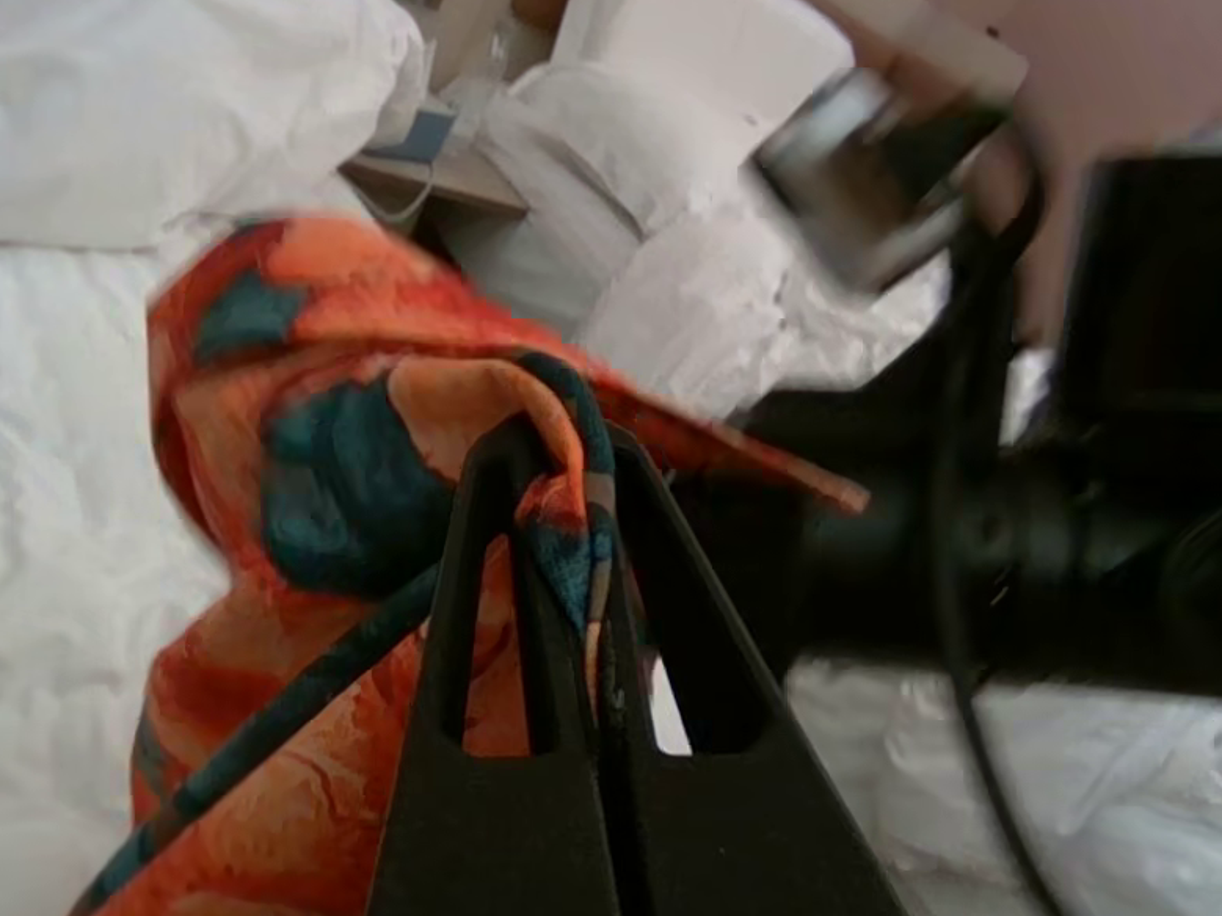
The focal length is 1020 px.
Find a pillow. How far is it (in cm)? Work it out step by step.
Position in the image: (659, 149)
Edge pixels: (590, 176), (674, 92)
Size in the image = √((674 - 590)² + (176 - 92)²) = 119 px
Real size ≈ 17.6 cm
Depth = focal length × real size / size in the image = 1020 × 17.6 / 119 = 150.9 cm
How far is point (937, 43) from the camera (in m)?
2.670
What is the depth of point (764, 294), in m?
1.281
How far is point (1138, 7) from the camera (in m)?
2.446
